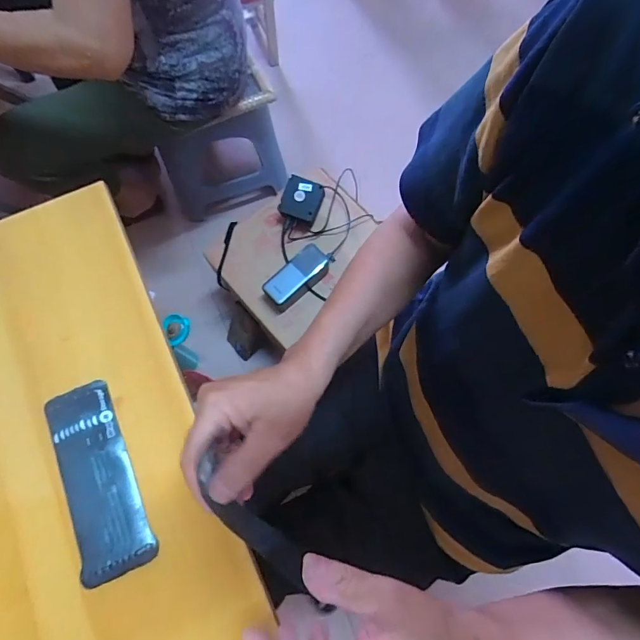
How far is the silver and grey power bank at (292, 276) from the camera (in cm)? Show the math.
Edge pixels: (271, 300), (324, 253)
Real size: about 13.4 cm
Apparent size = sqrt((324 - 271)^2 + (300 - 253)^2) = 71 px
Focal length: about 400 px
Depth = focal length * real size / apparent size = 400 * 13.4 / 71 = 75.5 cm
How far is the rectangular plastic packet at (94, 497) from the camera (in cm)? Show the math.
Edge pixels: (64, 393), (123, 575)
Real size: about 20.7 cm
Apparent size = sqrt((123 - 64)^2 + (575 - 393)^2) = 191 px
Depth = focal length * real size / apparent size = 400 * 20.7 / 191 = 43.4 cm
